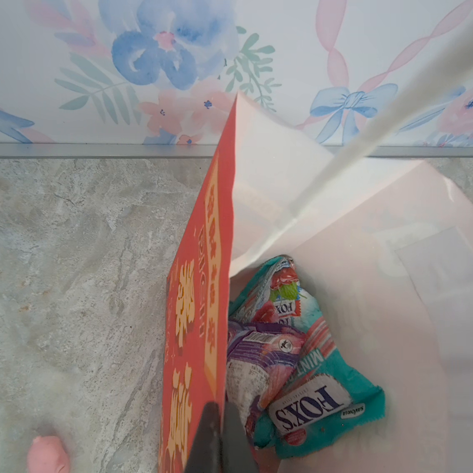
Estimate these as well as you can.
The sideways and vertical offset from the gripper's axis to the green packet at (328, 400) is 8.6 centimeters right and 10.9 centimeters down.
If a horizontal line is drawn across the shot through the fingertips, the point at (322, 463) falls below it.
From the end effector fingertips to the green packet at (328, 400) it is 16.6 centimeters.
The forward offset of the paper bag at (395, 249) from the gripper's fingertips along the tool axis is 11.4 centimeters.
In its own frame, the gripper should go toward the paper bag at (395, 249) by 12.2 centimeters right and 0.4 centimeters up.
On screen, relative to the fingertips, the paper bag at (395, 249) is higher.
